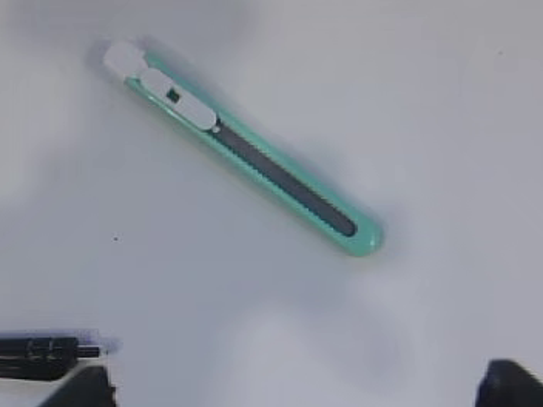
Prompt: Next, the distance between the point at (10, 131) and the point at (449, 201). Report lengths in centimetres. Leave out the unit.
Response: 17.6

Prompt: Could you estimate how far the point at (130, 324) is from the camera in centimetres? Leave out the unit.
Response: 29.3

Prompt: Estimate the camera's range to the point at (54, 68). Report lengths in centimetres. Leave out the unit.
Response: 30.9

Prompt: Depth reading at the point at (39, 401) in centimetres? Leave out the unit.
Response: 28.9

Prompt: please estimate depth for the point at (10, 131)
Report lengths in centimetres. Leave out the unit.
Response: 30.6

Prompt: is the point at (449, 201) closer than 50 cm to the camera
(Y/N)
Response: Y.

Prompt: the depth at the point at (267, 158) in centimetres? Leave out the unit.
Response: 29.4

